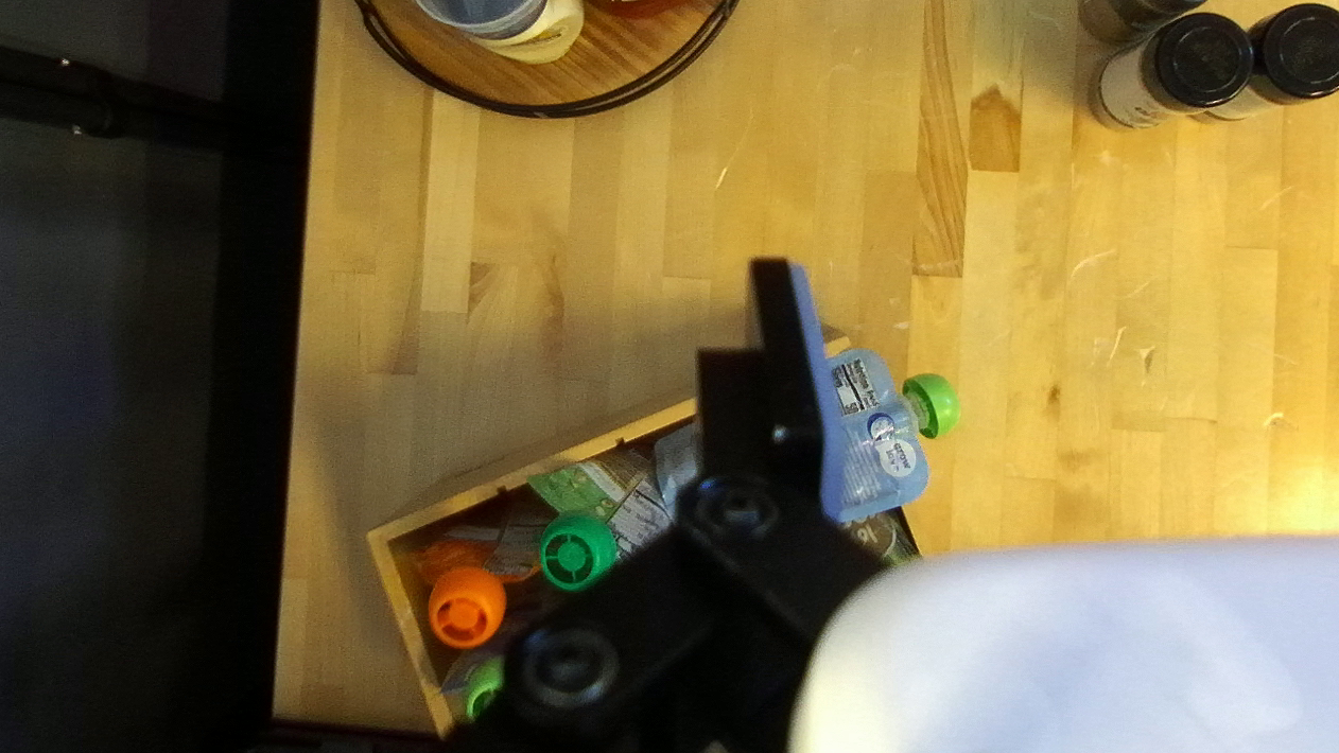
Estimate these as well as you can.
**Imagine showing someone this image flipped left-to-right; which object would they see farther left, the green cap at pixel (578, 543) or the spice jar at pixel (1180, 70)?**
the spice jar

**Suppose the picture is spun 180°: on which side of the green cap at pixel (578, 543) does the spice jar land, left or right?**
left

